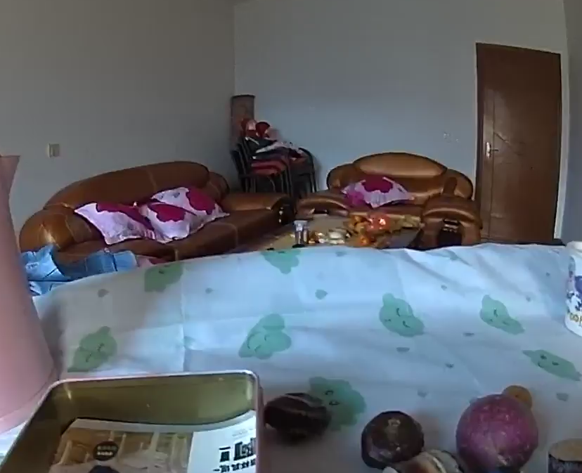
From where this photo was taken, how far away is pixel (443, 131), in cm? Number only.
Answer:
411.3
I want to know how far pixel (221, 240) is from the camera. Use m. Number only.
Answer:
2.761
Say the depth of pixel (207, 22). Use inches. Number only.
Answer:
165.7
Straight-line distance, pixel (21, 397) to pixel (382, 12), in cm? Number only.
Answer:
473.3
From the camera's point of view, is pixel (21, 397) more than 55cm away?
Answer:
No
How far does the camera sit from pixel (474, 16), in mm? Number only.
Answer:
3779
